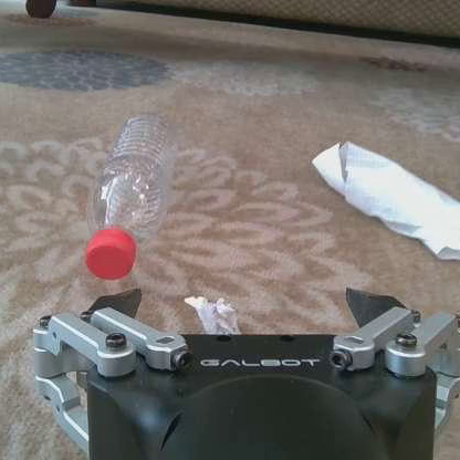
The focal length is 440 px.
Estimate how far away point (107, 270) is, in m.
0.283
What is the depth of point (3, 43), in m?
1.046
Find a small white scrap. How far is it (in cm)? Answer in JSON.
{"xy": [218, 315], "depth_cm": 27.6}
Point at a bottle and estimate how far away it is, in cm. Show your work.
Pixel: (129, 197)
Edge pixels: (96, 181), (165, 213)
Apparent span = √((165 − 96)² + (213 − 181)²) = 76 px
Actual span ≈ 6.0 cm
Distance from the camera = focal length × actual span / apparent span = 440 × 6.0 / 76 = 34.7 cm
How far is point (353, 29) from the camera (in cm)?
180.3
